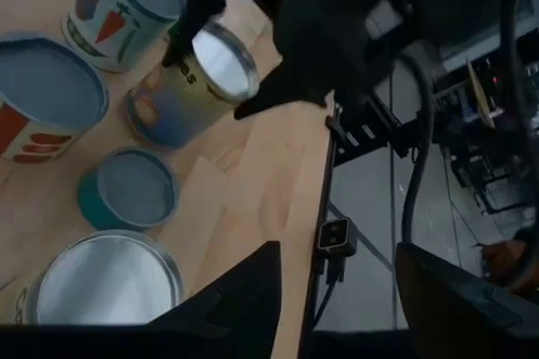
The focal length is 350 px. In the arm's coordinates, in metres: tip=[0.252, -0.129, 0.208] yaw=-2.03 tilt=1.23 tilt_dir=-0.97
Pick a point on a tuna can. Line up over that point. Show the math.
Tuna can: pixel (110, 282)
Going straight down, the gripper lands at: (127, 325)
Offset right in the image ≈ -0.015 m
Offset up in the image ≈ 0.017 m
Image right, in the arm's axes = (cos(yaw), sin(yaw)) = (cos(-2.03), sin(-2.03)) = (-0.443, -0.896)
Image up, in the arm's axes = (-sin(yaw), cos(yaw)) = (0.896, -0.443)
Move = offset right × image right + offset up × image up = -0.015 × (-0.443, -0.896) + 0.017 × (0.896, -0.443) = (0.022, 0.006) m
Target = tip + move = (0.252, -0.129) + (0.022, 0.006) = (0.274, -0.123) m
Length of the move = √(0.022² + 0.006²) = 0.023 m
Lined up to begin with (within 0.02 m)? 0.023 ≥ 0.02, so no
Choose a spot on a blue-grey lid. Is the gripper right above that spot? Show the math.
Blue-grey lid: pixel (40, 76)
Going straight down, the gripper lands at: (127, 325)
Offset right in the image ≈ -0.081 m
Offset up in the image ≈ 0.139 m
Image right, in the arm's axes = (cos(yaw), sin(yaw)) = (cos(-2.03), sin(-2.03)) = (-0.443, -0.896)
Image up, in the arm's axes = (-sin(yaw), cos(yaw)) = (0.896, -0.443)
Move = offset right × image right + offset up × image up = -0.081 × (-0.443, -0.896) + 0.139 × (0.896, -0.443) = (0.160, 0.011) m
Target = tip + move = (0.252, -0.129) + (0.160, 0.011) = (0.412, -0.118) m
Length of the move = √(0.160² + 0.011²) = 0.160 m
Lined up (within 0.02 m)? 0.160 ≥ 0.02, so no
